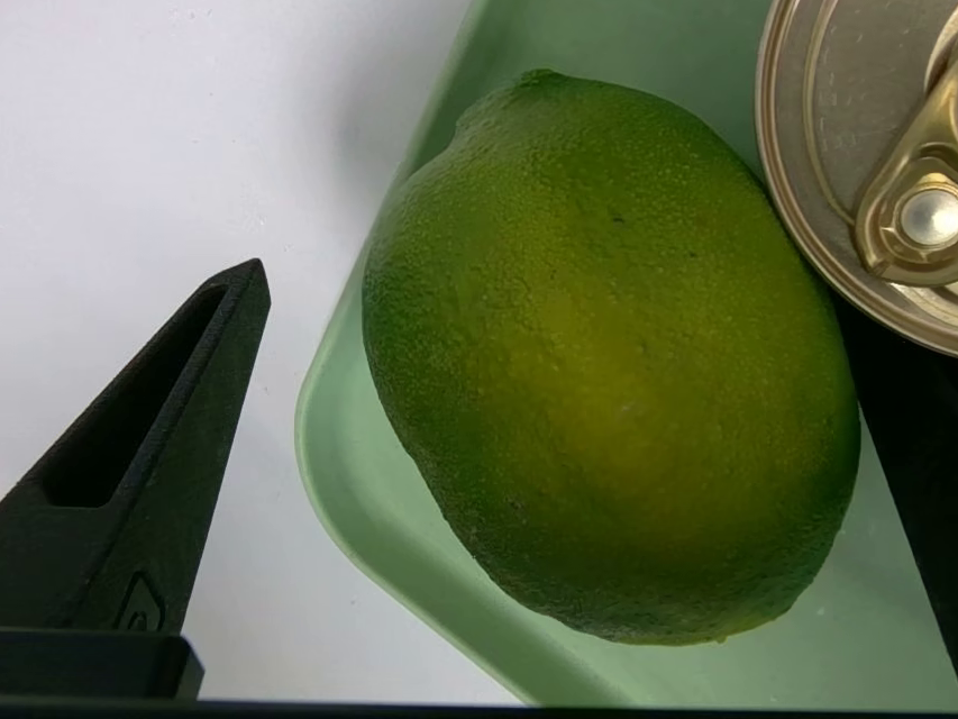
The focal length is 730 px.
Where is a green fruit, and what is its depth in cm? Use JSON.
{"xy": [611, 363], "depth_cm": 7.5}
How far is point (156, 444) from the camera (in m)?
0.08
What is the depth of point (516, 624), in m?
0.17
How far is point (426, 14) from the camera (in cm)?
14.3
